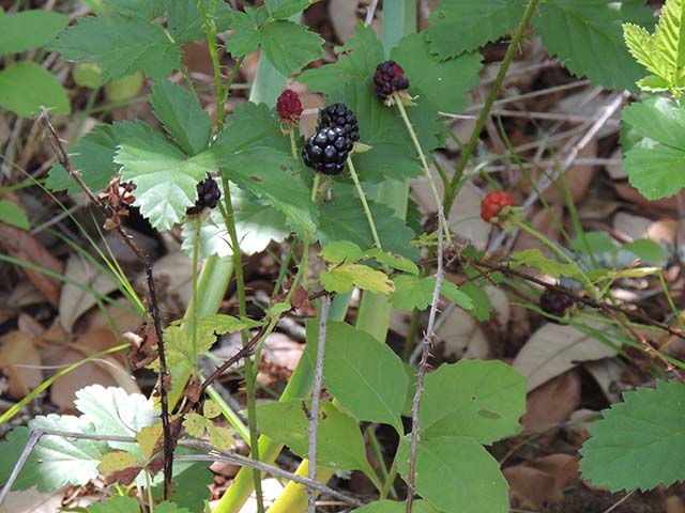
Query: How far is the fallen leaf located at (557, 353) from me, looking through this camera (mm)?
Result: 626 mm.
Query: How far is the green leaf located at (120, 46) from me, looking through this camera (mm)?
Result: 459 mm.
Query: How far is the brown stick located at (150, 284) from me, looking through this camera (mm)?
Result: 412 mm.
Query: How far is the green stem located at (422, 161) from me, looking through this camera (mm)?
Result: 479 mm.
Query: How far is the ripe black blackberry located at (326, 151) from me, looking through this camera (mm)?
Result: 451 mm.
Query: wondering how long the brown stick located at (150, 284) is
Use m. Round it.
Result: I'd say 0.12 m.
